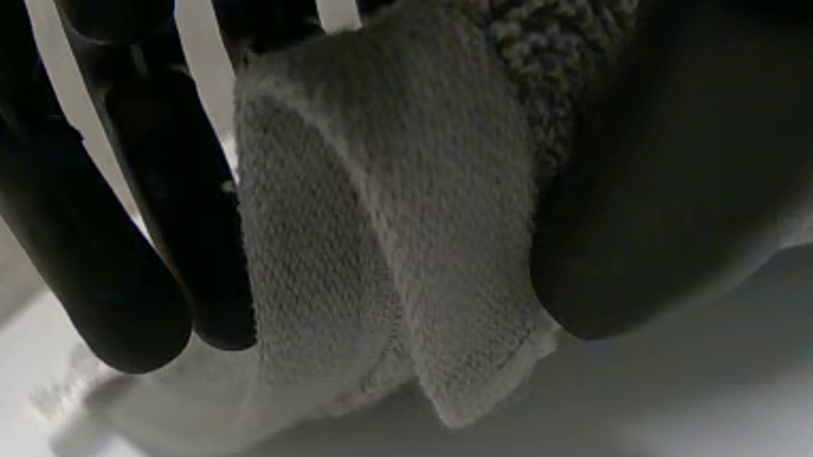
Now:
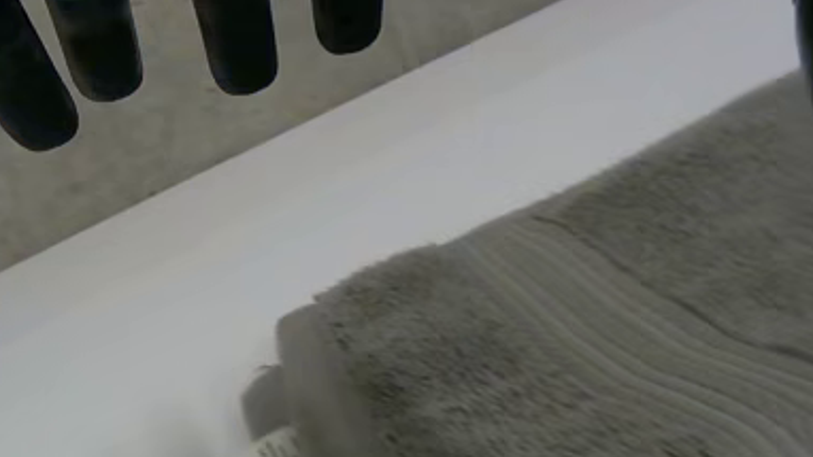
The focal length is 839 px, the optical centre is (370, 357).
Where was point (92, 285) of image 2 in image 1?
[23, 382]
